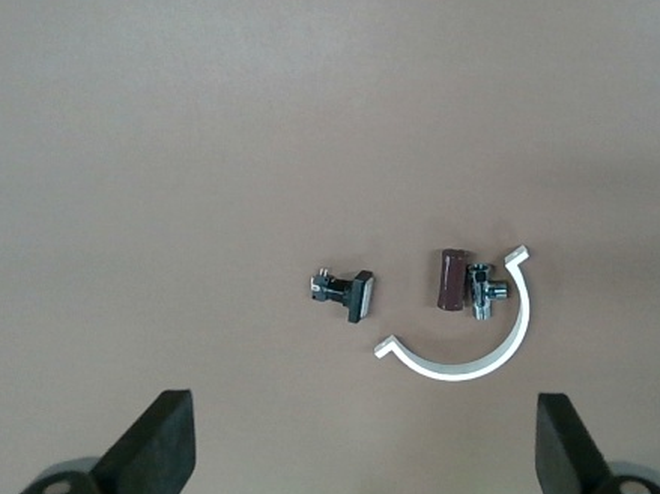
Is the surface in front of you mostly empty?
Yes, mostly empty.
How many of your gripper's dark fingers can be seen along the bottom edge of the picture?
Two.
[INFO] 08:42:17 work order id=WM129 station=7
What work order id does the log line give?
WM129.
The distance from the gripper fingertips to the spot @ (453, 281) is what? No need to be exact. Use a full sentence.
The gap between the jaw tips and the spot @ (453, 281) is about 45cm.
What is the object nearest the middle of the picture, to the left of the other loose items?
It is a small black part with a rectangular block at one end and metal prongs at the other, like an electrical connector.
